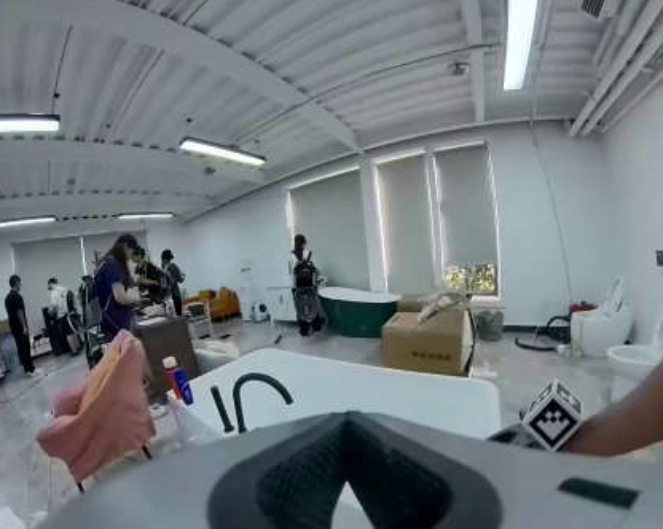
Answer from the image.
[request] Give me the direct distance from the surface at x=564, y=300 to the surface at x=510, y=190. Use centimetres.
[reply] About 160.1 cm apart.
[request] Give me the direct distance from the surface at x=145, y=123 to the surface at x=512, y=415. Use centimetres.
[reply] About 434.5 cm apart.
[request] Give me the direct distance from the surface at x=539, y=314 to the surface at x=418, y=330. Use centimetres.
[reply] About 206.5 cm apart.
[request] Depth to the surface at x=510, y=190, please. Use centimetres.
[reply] The surface at x=510, y=190 sits about 265.9 cm away.
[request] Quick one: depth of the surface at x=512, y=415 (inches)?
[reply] I'd estimate 48.1 in.
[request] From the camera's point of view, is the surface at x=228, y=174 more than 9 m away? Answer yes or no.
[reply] no
